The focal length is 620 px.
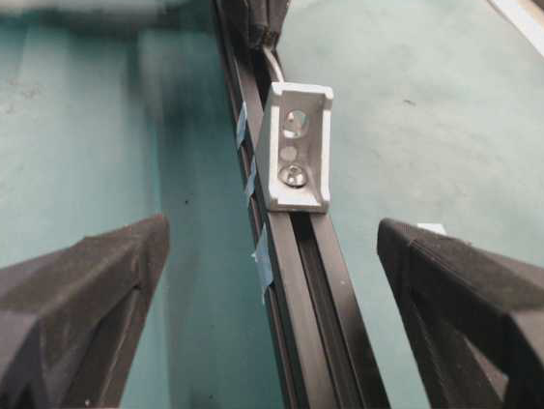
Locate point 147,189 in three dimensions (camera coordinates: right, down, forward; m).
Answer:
(-0.047, -0.006, 0.233)

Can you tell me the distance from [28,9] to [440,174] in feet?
0.734

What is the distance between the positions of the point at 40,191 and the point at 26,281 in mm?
125

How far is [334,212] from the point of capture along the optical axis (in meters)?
0.246

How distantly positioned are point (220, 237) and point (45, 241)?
0.060m

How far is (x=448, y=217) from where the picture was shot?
0.844 feet

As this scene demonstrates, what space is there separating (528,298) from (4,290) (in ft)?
0.284

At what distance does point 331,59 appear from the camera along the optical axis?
1.111ft

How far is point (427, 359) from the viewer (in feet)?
0.440

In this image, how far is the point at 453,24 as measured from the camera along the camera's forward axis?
40.3 cm

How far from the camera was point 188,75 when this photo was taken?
0.298m

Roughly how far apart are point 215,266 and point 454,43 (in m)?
0.247

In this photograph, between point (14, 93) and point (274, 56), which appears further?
point (14, 93)

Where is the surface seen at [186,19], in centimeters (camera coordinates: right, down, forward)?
(-4.7, -10.2, 34.0)

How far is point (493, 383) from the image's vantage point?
12.7 centimetres

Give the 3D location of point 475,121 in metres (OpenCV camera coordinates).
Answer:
(0.105, -0.043, 0.318)

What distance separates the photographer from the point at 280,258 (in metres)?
0.170

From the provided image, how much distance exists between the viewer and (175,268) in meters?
0.207

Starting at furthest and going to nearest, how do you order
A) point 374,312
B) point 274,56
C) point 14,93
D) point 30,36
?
point 30,36 > point 14,93 > point 274,56 > point 374,312

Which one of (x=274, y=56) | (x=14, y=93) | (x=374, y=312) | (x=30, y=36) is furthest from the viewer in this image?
(x=30, y=36)

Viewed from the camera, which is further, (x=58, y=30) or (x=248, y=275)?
(x=58, y=30)

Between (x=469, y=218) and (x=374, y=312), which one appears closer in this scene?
(x=374, y=312)
